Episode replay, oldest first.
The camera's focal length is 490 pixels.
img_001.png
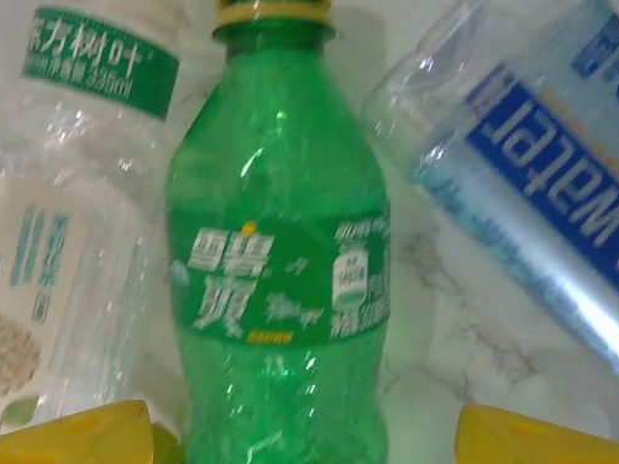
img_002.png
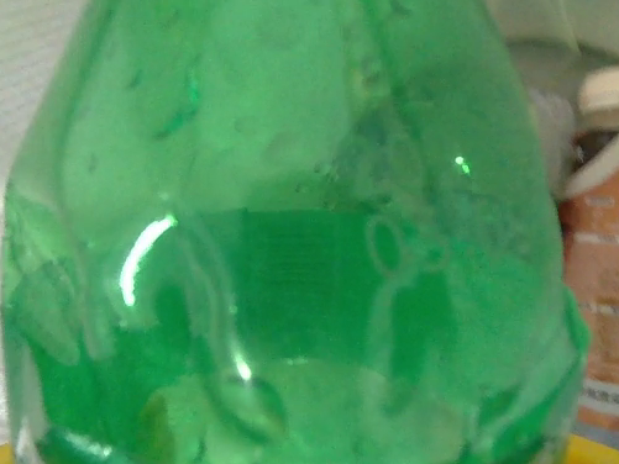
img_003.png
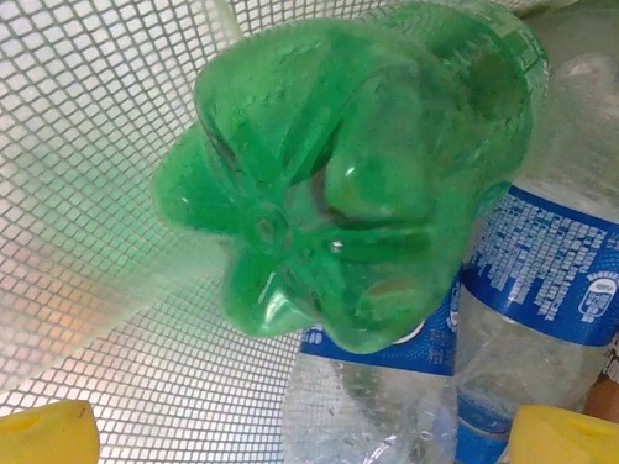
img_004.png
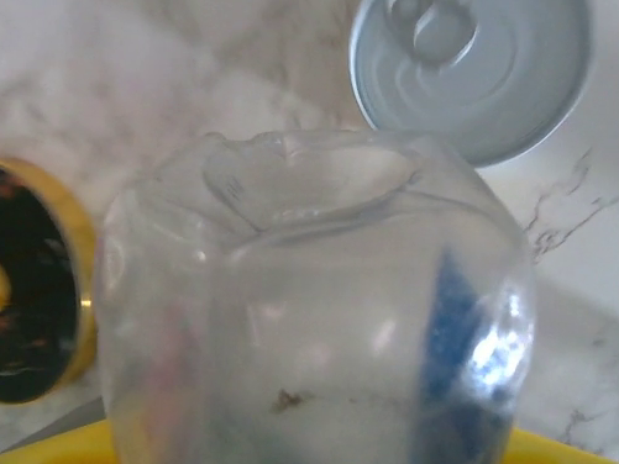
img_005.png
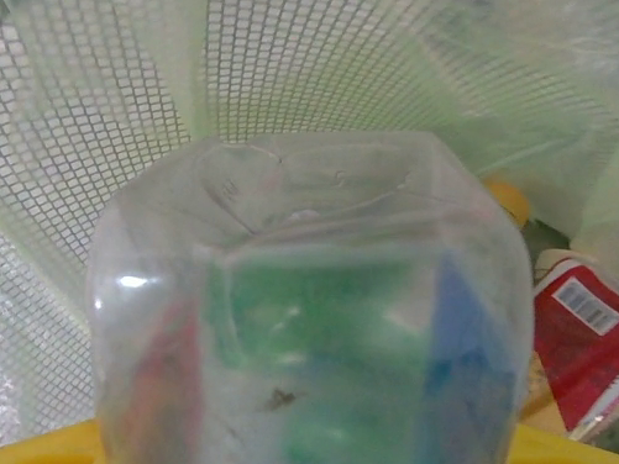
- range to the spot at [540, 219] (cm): 26.5
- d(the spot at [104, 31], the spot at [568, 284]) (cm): 20.0
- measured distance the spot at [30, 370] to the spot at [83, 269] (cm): 3.8
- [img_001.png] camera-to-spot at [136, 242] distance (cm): 13.4
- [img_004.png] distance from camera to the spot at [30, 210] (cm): 27.3
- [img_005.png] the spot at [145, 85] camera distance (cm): 12.7
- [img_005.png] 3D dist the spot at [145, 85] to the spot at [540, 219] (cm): 22.0
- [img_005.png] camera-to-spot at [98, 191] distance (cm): 15.1
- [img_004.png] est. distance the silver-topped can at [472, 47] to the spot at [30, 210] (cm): 24.5
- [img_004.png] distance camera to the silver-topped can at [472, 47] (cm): 15.9
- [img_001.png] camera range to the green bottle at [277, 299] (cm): 10.9
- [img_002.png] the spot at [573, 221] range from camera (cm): 22.9
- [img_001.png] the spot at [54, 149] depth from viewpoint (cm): 12.4
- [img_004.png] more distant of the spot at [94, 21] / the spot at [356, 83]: spot at [94, 21]
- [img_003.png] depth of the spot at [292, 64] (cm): 7.9
